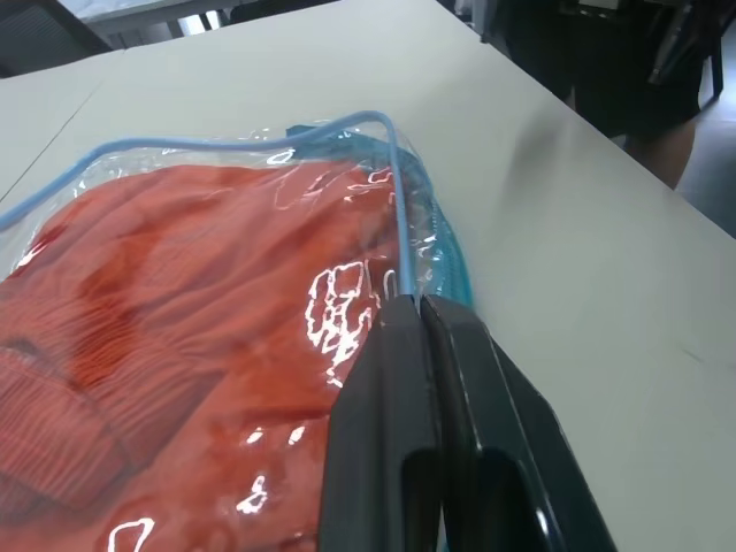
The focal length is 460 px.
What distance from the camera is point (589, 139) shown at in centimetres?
27.5

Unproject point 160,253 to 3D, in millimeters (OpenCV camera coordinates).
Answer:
(-74, -11, 165)

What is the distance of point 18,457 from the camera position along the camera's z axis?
4.82 inches

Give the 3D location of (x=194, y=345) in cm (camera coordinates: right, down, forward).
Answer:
(-4.9, 1.8, 13.3)

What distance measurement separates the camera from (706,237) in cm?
19.8

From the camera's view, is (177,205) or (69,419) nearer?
(69,419)

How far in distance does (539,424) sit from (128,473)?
105 mm

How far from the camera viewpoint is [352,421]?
2.36 inches

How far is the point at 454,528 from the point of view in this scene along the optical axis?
0.06m

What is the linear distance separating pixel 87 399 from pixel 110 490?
0.03 metres

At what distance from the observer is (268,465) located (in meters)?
0.11

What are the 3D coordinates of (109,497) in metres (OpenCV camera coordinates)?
(-0.064, 0.054, 0.115)

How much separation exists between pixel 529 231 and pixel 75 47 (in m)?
0.99

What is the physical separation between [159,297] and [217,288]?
0.02m

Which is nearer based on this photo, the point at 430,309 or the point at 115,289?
the point at 430,309

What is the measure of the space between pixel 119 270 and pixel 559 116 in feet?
0.93

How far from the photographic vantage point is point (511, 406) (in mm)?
63

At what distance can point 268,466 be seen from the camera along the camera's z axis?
0.347 feet

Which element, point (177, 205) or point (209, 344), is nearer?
point (209, 344)

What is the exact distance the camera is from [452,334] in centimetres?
7.1

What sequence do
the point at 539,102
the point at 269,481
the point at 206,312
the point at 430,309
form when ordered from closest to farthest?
1. the point at 430,309
2. the point at 269,481
3. the point at 206,312
4. the point at 539,102

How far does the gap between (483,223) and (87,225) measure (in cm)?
17.7

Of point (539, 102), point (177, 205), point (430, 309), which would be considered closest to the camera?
point (430, 309)
